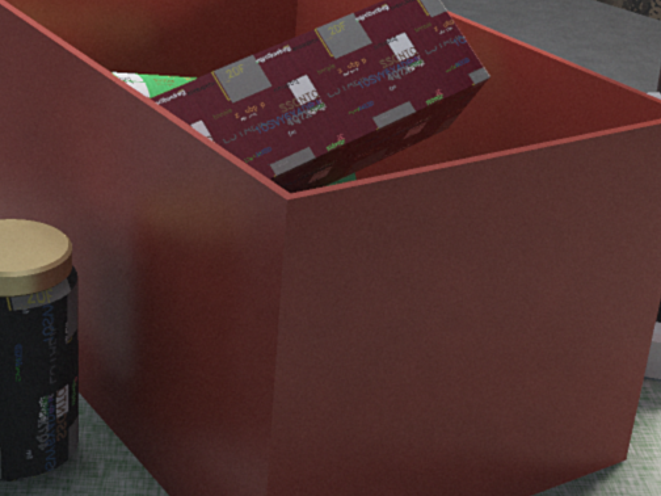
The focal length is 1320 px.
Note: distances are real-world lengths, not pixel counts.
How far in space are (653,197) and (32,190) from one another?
37.5 centimetres

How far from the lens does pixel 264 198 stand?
585 millimetres

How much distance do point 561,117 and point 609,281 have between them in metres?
0.12

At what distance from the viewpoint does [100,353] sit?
779mm

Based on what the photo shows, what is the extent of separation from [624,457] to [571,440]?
0.06 m

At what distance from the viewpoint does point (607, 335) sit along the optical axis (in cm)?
74.3

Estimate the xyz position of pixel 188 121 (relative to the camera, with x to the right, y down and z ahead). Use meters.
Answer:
(-0.076, -0.068, 0.704)

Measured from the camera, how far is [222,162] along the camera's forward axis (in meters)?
0.61

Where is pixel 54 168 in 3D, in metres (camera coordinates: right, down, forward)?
(-0.166, -0.048, 0.784)

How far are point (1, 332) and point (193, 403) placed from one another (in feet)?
0.35

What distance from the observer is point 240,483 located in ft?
2.16

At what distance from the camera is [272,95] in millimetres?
724

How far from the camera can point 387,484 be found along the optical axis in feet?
2.25

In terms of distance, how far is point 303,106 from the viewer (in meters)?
0.73

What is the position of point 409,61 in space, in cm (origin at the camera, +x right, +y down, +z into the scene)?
(4.5, -10.7, 75.7)

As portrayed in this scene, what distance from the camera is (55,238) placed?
28.12 inches

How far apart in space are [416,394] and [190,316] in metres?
0.12
